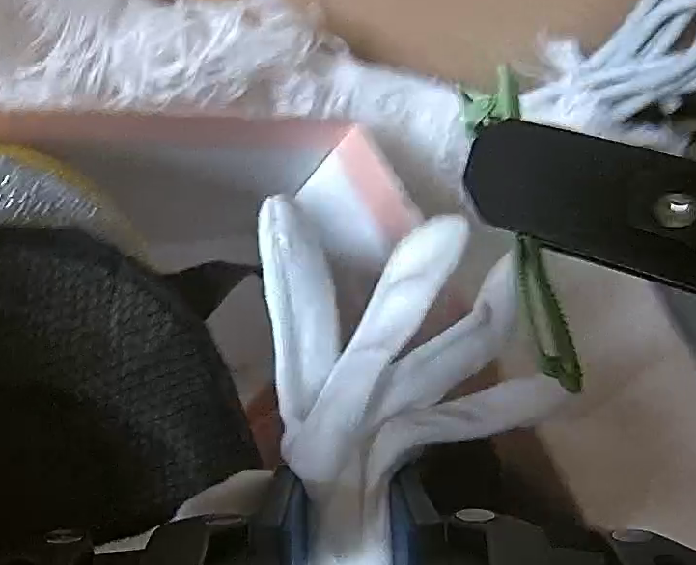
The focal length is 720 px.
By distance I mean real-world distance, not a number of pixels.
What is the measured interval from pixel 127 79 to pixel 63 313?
100mm

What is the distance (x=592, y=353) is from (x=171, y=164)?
21.0 centimetres

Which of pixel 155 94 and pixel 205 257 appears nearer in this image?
pixel 155 94

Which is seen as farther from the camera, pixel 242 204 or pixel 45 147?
pixel 242 204

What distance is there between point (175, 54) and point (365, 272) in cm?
9.4

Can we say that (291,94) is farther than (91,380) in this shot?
Yes

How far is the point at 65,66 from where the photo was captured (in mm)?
195

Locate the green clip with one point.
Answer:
(542, 314)

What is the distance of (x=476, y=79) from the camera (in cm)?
31.5

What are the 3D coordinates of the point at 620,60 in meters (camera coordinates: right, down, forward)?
(0.120, -0.099, 0.294)

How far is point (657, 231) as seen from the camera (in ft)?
0.311

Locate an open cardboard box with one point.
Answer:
(26, 136)

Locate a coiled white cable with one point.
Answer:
(692, 44)

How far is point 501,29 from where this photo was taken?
296 millimetres

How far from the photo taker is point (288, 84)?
0.237 metres

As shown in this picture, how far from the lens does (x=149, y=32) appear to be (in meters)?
0.209

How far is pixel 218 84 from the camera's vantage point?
217mm

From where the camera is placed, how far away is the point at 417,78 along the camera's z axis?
0.280 m

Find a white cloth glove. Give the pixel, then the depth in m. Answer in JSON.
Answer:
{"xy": [383, 343], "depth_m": 0.155}

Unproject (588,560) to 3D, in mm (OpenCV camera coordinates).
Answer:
(32, 37, 88)

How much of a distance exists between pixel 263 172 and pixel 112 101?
0.181 feet
